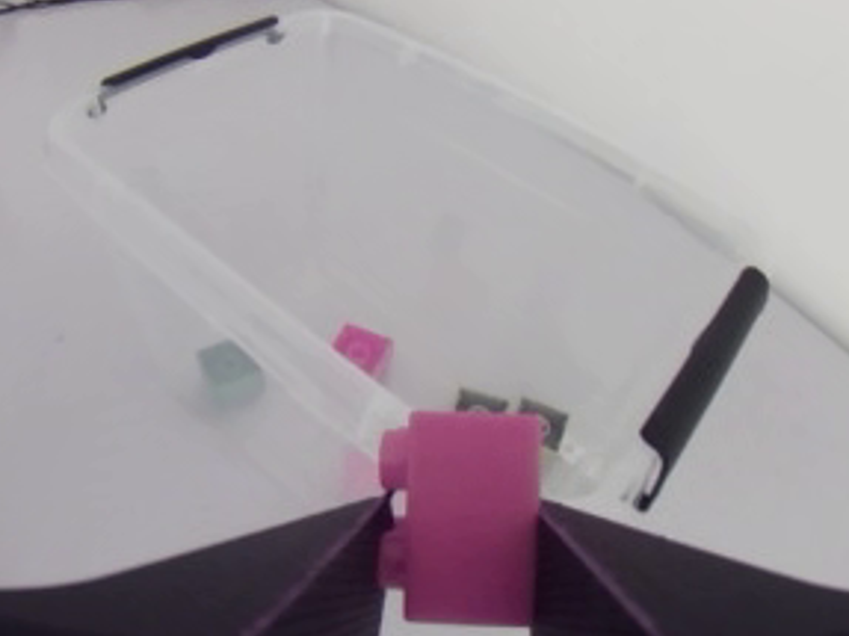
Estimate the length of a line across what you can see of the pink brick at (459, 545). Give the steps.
Physical size ≈ 3.2 cm
Endpoints: (459, 412), (459, 622)
Apparent size = 622 - 412 = 210 px
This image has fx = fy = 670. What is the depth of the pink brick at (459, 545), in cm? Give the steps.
Distance = focal length * physical size / apparent size = 670 * 3.2 / 210 = 10.2 cm
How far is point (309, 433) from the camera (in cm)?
37.2
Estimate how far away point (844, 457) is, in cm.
42.4
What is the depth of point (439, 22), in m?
0.683
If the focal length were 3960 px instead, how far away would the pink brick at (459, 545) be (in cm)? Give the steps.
Distance = focal length * physical size / apparent size = 3960 * 3.2 / 210 = 60.3 cm
